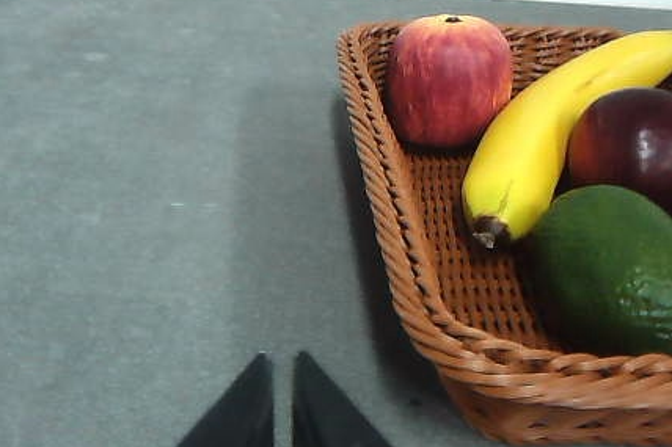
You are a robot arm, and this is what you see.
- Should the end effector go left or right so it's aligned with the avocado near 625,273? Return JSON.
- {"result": "right"}
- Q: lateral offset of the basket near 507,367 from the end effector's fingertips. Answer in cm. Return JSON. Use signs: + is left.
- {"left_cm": -6.3}
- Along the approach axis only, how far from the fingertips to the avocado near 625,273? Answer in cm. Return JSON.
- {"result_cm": 12.1}
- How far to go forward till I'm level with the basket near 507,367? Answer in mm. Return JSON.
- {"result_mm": 70}
